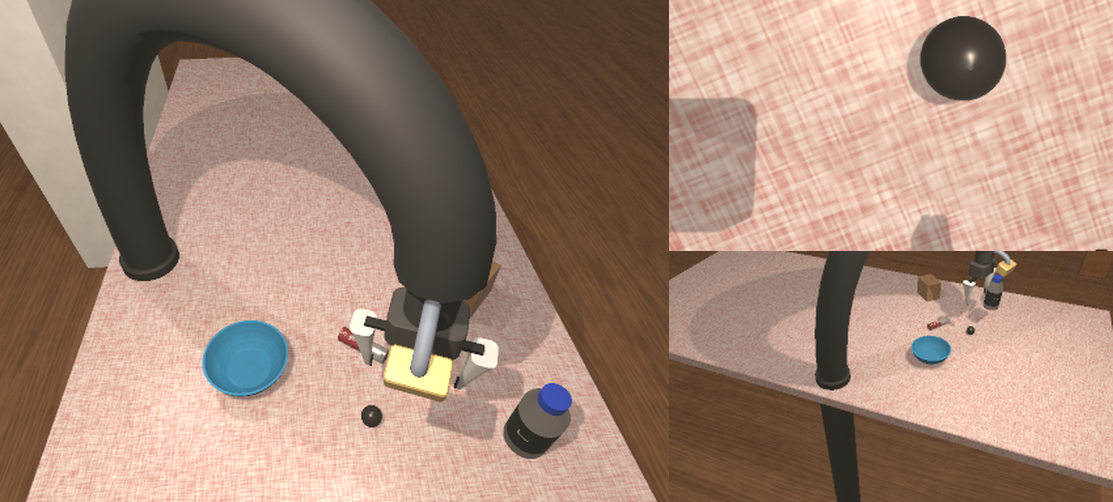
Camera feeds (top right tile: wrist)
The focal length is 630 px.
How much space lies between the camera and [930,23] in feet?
0.669

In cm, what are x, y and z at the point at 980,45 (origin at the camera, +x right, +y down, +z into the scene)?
(2.5, -2.3, 18.3)

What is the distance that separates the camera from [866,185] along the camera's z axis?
0.219m

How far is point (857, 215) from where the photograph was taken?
22.3 cm

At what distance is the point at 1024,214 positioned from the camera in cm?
22.7

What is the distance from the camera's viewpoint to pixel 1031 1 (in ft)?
0.670

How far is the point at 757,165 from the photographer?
0.214m

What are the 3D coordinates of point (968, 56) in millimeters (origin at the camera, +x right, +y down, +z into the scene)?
(22, -20, 182)

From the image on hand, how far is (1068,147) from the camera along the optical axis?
221 mm

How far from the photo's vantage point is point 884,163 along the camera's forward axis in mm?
218

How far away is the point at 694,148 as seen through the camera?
21.1 centimetres

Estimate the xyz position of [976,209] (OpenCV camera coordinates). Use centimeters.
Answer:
(3.0, 2.9, 22.5)
